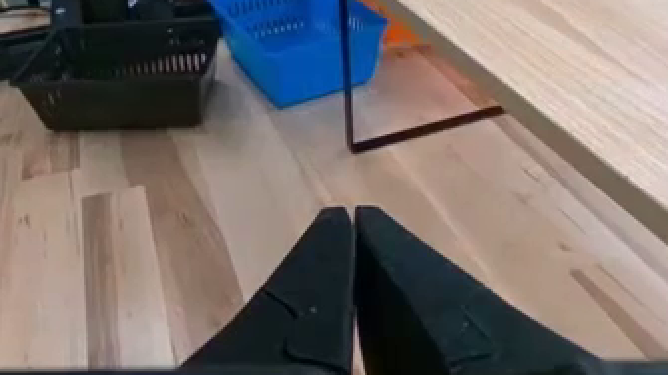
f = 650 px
| pixel (653, 138) depth value | 23 centimetres |
| pixel (322, 290) distance from lens | 8 centimetres |
| depth at pixel (555, 216) | 42 centimetres |
| camera range to pixel (108, 262) | 40 centimetres |
| pixel (32, 344) distance from lens | 35 centimetres |
| pixel (629, 80) camera distance | 26 centimetres |
| range pixel (629, 80) to pixel (322, 290) | 23 centimetres |
